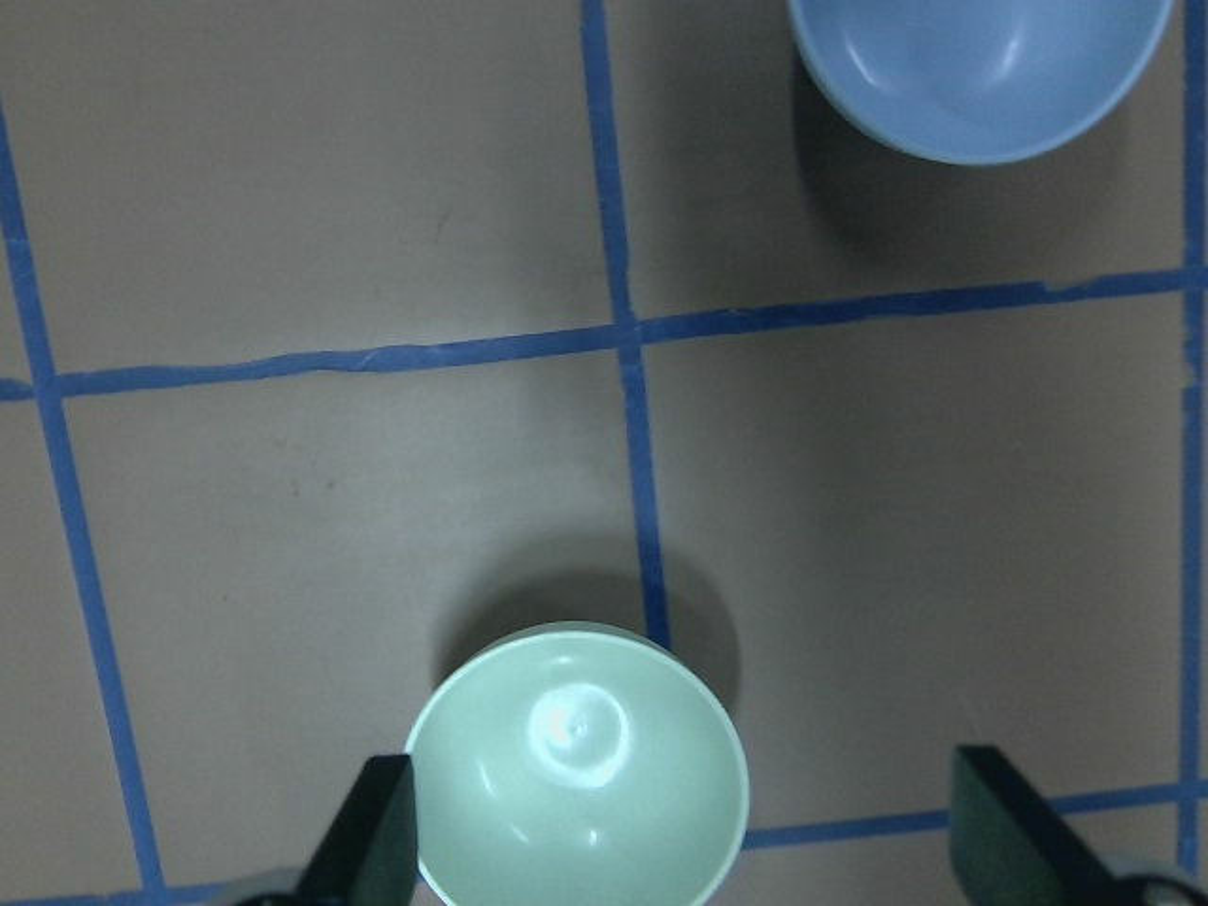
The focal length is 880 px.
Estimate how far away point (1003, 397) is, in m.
0.374
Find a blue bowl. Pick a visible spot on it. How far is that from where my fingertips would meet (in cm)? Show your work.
Where the fingertips would meet: pixel (677, 770), depth ≈ 16.0 cm
Blue bowl: pixel (950, 80), depth ≈ 34.0 cm
Ahead = object depth − fingertip depth = 34.0 − 16.0 = 18.0 cm
Right of the fingertips ≈ 12.0 cm
Down from the fingertips ≈ -20.4 cm
Total distance = √(ahead² + right² + down²) = √(18.0² + 12.0² + (-20.4)²) = 29.7 cm
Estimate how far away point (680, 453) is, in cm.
37.4
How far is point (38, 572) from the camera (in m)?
0.373
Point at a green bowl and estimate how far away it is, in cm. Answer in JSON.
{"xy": [580, 765], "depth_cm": 38.8}
